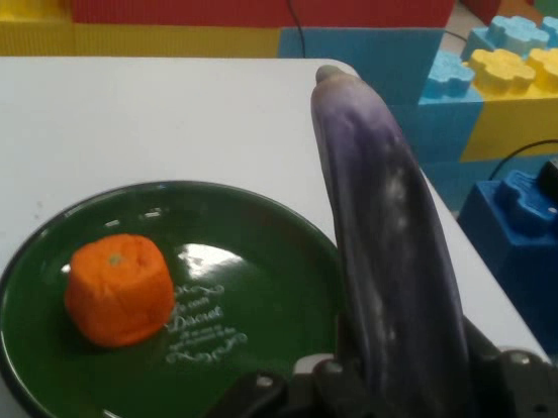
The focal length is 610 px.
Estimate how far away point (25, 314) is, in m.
0.37
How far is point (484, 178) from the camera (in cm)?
138.4
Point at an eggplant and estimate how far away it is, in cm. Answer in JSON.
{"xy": [396, 273], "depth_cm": 16.0}
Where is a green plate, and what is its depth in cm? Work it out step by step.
Pixel: (258, 303)
Edges: (15, 395), (301, 217)
Apparent size = sqrt((301 - 15)^2 + (395 - 217)^2) = 337 px
Actual size ≈ 22.1 cm
Distance from the camera = focal length * actual size / apparent size = 610 * 22.1 / 337 = 40.0 cm
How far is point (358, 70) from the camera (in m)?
1.04
